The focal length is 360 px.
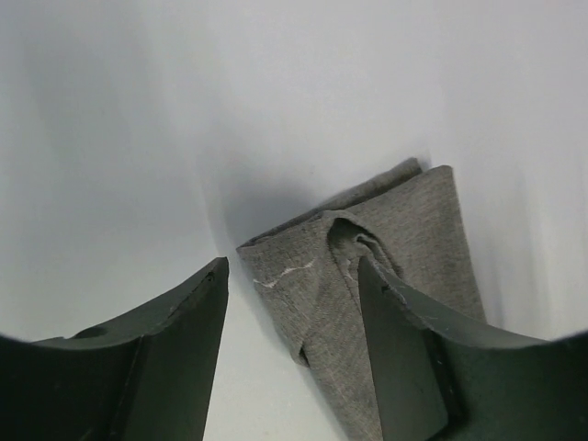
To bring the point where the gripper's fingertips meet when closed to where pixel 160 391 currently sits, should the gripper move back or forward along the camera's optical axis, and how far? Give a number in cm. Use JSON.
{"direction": "back", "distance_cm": 7.4}

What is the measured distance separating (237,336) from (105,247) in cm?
8.9

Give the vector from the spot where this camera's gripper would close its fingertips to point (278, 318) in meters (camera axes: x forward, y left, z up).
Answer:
(0.054, 0.009, -0.036)

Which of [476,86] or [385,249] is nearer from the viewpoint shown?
[385,249]

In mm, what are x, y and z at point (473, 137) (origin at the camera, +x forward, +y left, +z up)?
(298, -147, 72)

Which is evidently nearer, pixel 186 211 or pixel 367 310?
pixel 367 310

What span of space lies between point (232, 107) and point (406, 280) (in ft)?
0.56

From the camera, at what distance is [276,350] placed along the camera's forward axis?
0.23 metres

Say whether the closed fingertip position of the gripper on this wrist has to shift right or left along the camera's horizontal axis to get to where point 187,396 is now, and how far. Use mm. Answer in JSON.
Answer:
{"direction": "left", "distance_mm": 27}

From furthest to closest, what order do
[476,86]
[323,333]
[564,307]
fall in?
[564,307] > [476,86] > [323,333]

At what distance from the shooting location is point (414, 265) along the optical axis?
0.877ft

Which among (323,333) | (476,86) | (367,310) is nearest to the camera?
(367,310)

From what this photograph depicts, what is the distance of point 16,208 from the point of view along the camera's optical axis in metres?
0.16

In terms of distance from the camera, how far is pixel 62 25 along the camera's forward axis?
0.551 feet

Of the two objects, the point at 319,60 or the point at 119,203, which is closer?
the point at 119,203

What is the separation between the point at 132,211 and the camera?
0.610ft

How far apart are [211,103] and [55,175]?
8.7cm

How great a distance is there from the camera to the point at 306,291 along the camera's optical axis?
0.21 m

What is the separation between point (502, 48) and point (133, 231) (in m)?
0.33

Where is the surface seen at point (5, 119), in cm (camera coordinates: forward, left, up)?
(16.0, 13.1, 4.7)

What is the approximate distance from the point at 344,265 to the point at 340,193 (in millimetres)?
49

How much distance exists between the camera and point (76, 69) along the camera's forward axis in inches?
6.74

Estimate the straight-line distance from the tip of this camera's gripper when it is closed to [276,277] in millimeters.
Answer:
53

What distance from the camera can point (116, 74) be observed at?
17.9 cm

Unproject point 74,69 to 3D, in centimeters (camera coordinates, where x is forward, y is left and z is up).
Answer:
(17.1, 10.7, 7.4)

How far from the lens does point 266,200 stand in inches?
8.63

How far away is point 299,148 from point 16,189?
14.9cm
